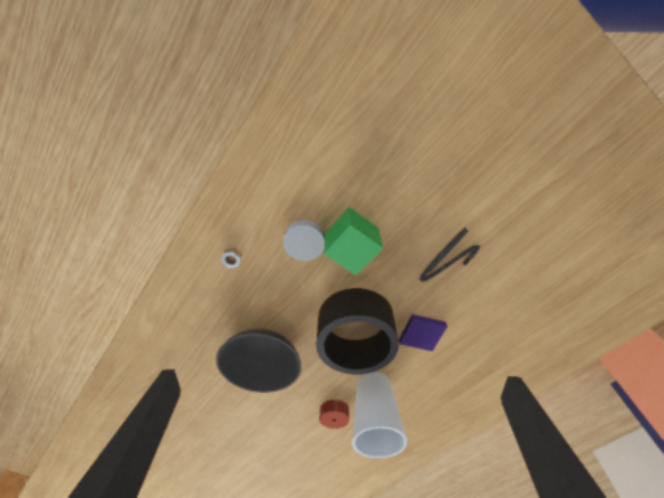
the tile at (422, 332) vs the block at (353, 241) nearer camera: The block.
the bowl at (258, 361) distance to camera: 49.0 centimetres.
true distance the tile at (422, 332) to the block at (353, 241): 17.7 centimetres.
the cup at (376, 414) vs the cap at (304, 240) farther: The cup.
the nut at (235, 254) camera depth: 39.4 centimetres.
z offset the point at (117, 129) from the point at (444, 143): 83.9 centimetres.
